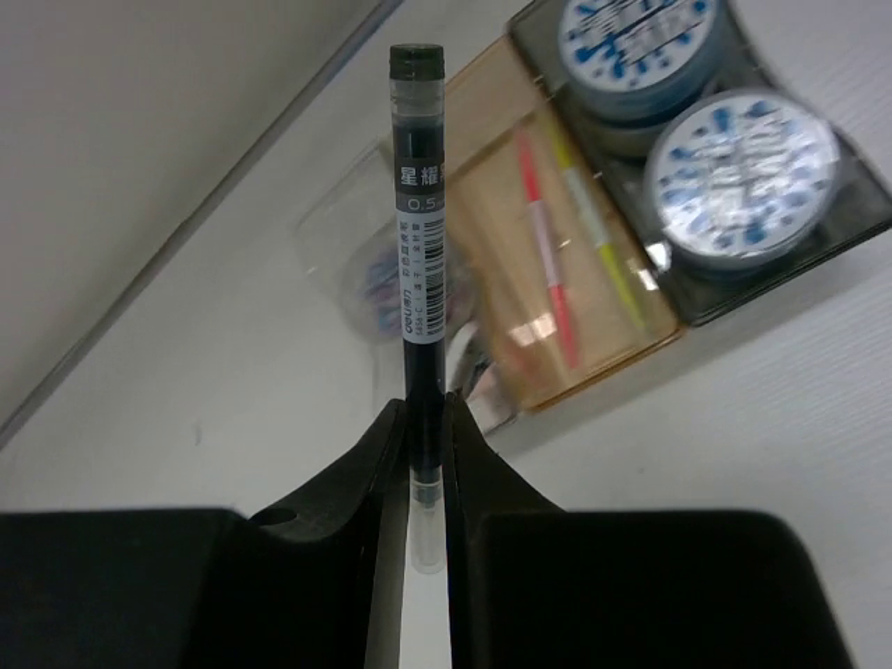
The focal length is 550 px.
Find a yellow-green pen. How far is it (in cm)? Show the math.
Pixel: (577, 188)
Endpoints: (546, 119), (643, 330)
Span in the image = sqrt((643 - 546)**2 + (330 - 119)**2) = 232 px
Actual span ~ 12.8 cm
Distance from the camera = focal length * actual span / span in the image = 550 * 12.8 / 232 = 30.3 cm
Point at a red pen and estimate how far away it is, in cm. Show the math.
Pixel: (527, 170)
Endpoints: (519, 126), (572, 368)
Span in the image = sqrt((572 - 519)**2 + (368 - 126)**2) = 248 px
Actual span ~ 14.1 cm
Distance from the camera = focal length * actual span / span in the image = 550 * 14.1 / 248 = 31.3 cm
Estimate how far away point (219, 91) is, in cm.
37.1
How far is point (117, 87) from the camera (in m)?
0.33
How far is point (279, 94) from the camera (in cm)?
39.7
